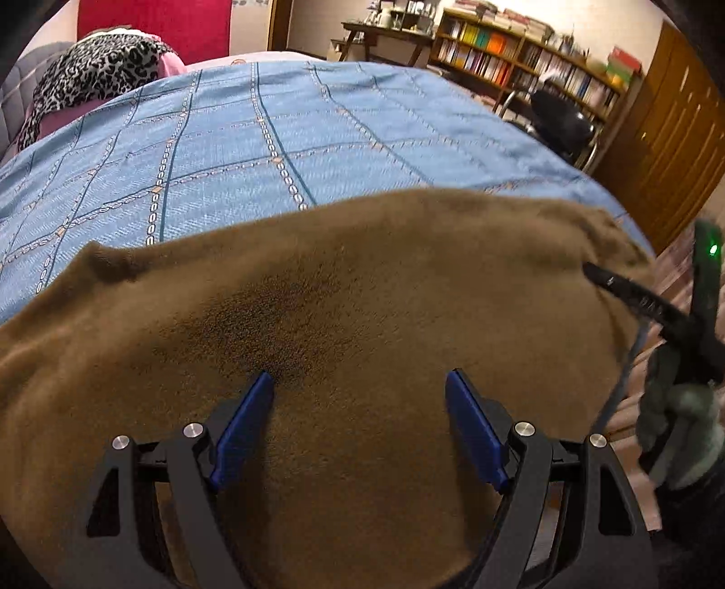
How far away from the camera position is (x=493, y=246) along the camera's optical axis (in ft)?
0.55

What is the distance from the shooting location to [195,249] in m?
0.14

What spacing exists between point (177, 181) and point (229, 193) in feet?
0.23

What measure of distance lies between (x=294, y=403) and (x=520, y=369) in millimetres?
115

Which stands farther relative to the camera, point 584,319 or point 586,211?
point 586,211

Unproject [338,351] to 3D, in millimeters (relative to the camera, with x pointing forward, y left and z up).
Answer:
(119, 9, -23)

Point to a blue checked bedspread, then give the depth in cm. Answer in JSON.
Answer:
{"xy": [254, 135], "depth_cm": 28.8}

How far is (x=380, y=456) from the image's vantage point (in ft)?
0.32

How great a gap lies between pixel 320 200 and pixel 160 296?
0.15 meters

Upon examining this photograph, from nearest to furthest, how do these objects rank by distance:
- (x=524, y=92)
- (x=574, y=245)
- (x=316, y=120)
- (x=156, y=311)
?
1. (x=156, y=311)
2. (x=574, y=245)
3. (x=316, y=120)
4. (x=524, y=92)

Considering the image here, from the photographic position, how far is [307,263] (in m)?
0.13

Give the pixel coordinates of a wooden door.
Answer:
(670, 127)

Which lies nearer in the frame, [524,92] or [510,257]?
[510,257]

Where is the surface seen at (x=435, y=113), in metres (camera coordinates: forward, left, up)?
(0.439, -0.146, 0.358)

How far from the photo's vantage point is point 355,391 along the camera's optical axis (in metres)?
0.11

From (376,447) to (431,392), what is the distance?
0.03 meters

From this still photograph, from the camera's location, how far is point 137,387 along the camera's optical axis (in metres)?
0.09

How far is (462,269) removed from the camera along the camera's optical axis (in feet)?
0.51

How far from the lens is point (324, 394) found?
0.358ft
